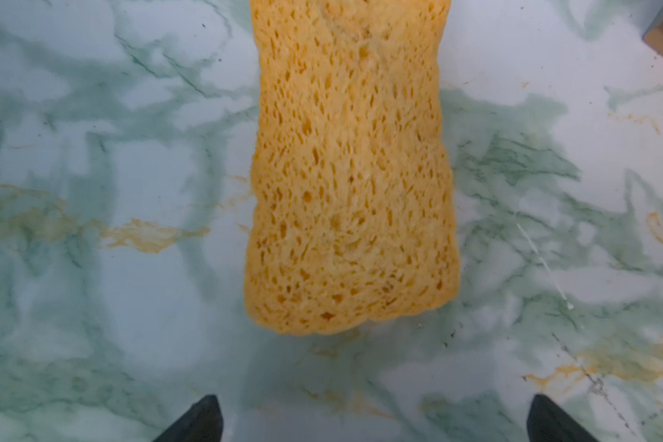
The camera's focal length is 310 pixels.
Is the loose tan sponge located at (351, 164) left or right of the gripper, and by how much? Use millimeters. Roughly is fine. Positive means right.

-5

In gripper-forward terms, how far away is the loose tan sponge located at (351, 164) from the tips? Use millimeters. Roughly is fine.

27

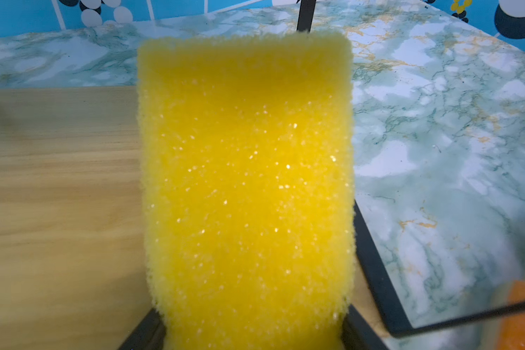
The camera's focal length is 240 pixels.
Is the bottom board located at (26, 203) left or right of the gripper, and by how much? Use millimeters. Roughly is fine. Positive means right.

-136

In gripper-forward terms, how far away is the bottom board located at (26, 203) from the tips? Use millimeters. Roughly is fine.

59

